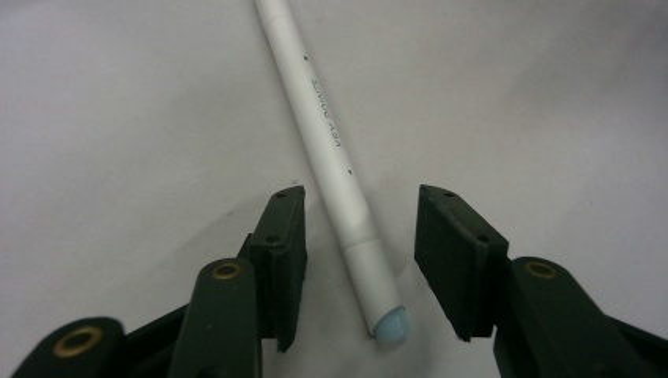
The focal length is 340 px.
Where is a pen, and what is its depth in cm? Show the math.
Pixel: (331, 158)
Edge pixels: (315, 176), (351, 163)
Apparent size = √((351 - 315)² + (176 - 163)²) = 38 px
Actual size ≈ 1.2 cm
Depth = focal length · actual size / apparent size = 340 · 1.2 / 38 = 10.7 cm
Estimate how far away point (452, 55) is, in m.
0.150
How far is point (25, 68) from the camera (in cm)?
12.2
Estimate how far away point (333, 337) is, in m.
0.103
